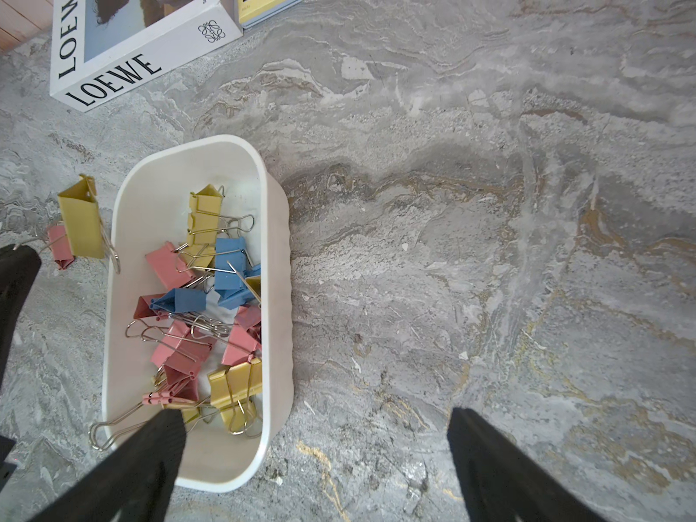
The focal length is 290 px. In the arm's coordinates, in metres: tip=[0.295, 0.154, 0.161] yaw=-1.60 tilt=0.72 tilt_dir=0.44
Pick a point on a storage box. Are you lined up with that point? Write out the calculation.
Storage box: pixel (119, 42)
Spot straight below the gripper: (390, 355)
Offset right in the image ≈ -0.293 m
Offset up in the image ≈ 0.323 m
Image right, in the arm's axes = (cos(yaw), sin(yaw)) = (cos(-1.60), sin(-1.60)) = (-0.029, -1.000)
Image up, in the arm's axes = (-sin(yaw), cos(yaw)) = (1.000, -0.029)
Move = offset right * image right + offset up * image up = -0.293 * (-0.029, -1.000) + 0.323 * (1.000, -0.029) = (0.331, 0.284) m
New position = tip + move = (0.295, 0.154) + (0.331, 0.284) = (0.626, 0.438) m
Length of the move = sqrt(0.331^2 + 0.284^2) = 0.436 m
Lined up (within 0.02 m)? 0.436 >= 0.02, so no
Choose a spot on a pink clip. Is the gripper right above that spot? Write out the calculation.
Pink clip: pixel (165, 262)
Spot straight below the gripper: (390, 355)
Offset right in the image ≈ -0.207 m
Offset up in the image ≈ 0.077 m
Image right, in the arm's axes = (cos(yaw), sin(yaw)) = (cos(-1.60), sin(-1.60)) = (-0.029, -1.000)
Image up, in the arm's axes = (-sin(yaw), cos(yaw)) = (1.000, -0.029)
Move = offset right * image right + offset up * image up = -0.207 * (-0.029, -1.000) + 0.077 * (1.000, -0.029) = (0.083, 0.205) m
New position = tip + move = (0.295, 0.154) + (0.083, 0.205) = (0.378, 0.359) m
Length of the move = sqrt(0.083^2 + 0.205^2) = 0.221 m
Lined up (within 0.02 m)? 0.221 >= 0.02, so no
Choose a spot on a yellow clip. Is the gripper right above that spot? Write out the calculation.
Yellow clip: pixel (78, 203)
Spot straight below the gripper: (390, 355)
Offset right in the image ≈ -0.169 m
Offset up in the image ≈ 0.095 m
Image right, in the arm's axes = (cos(yaw), sin(yaw)) = (cos(-1.60), sin(-1.60)) = (-0.029, -1.000)
Image up, in the arm's axes = (-sin(yaw), cos(yaw)) = (1.000, -0.029)
Move = offset right * image right + offset up * image up = -0.169 * (-0.029, -1.000) + 0.095 * (1.000, -0.029) = (0.100, 0.166) m
New position = tip + move = (0.295, 0.154) + (0.100, 0.166) = (0.395, 0.320) m
Length of the move = sqrt(0.100^2 + 0.166^2) = 0.194 m
Lined up (within 0.02 m)? 0.194 >= 0.02, so no
